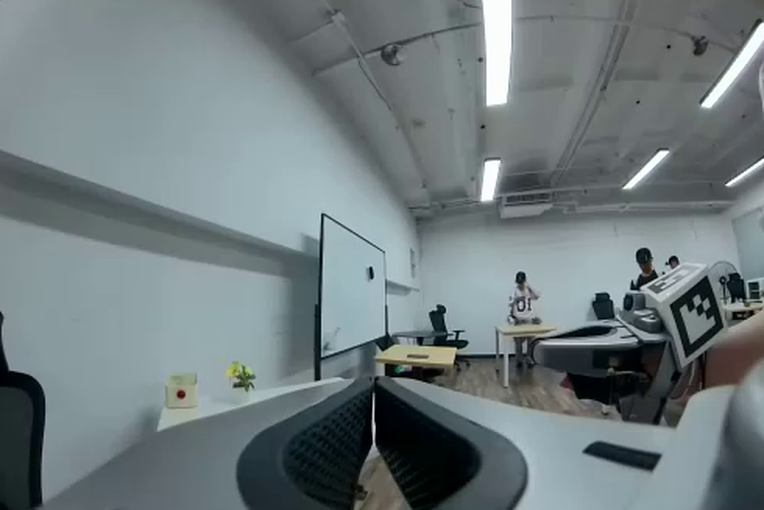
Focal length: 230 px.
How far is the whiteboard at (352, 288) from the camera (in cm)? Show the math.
Real span ~ 95.4 cm
Endpoints: (352, 231), (352, 348)
Span in the image = 348 - 231 = 117 px
Depth = focal length * real span / span in the image = 230 * 95.4 / 117 = 187.5 cm
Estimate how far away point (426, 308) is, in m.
5.177
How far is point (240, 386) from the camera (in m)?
0.802
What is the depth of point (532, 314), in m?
3.556
